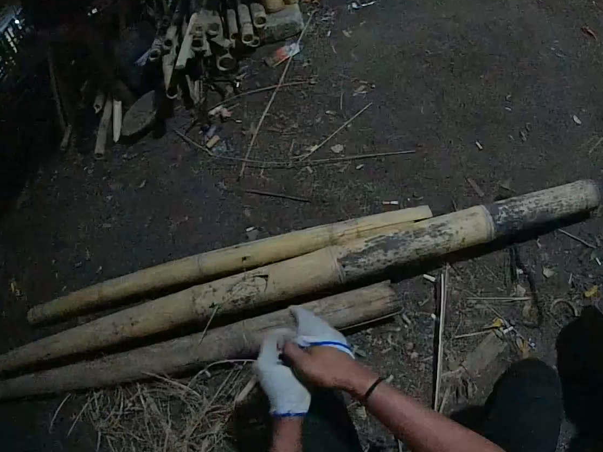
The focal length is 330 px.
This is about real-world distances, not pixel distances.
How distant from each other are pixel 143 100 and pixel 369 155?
3.514ft

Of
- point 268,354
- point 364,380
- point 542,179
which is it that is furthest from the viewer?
point 542,179

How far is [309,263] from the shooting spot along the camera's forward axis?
2.509 feet

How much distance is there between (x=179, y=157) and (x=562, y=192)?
1.248 m

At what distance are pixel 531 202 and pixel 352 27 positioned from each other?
103.9 centimetres

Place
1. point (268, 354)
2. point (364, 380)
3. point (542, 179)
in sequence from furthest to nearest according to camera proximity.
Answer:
1. point (542, 179)
2. point (268, 354)
3. point (364, 380)

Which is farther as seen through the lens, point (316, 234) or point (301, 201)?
point (301, 201)

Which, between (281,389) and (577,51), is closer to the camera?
(281,389)

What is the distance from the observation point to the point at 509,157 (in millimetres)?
840

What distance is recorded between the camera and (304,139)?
3.468 feet

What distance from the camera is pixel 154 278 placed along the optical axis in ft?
2.887

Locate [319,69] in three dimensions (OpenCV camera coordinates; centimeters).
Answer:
(4.0, -59.0, 116.9)

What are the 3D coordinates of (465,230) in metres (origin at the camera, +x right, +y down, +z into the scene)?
(0.378, 0.006, 0.709)

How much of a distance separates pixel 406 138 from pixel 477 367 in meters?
0.689

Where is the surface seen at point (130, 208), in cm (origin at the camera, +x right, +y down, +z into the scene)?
(-66.6, -7.7, 115.7)

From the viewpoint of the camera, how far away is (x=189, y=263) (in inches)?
34.60

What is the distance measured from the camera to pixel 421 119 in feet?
3.199

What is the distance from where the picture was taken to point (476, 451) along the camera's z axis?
11.50 inches

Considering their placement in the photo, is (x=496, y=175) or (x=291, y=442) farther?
(x=496, y=175)

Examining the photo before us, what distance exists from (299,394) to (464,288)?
523 mm

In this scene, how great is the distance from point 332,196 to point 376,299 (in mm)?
344

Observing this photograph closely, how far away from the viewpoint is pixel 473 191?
0.833m

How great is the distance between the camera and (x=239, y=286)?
0.786 m
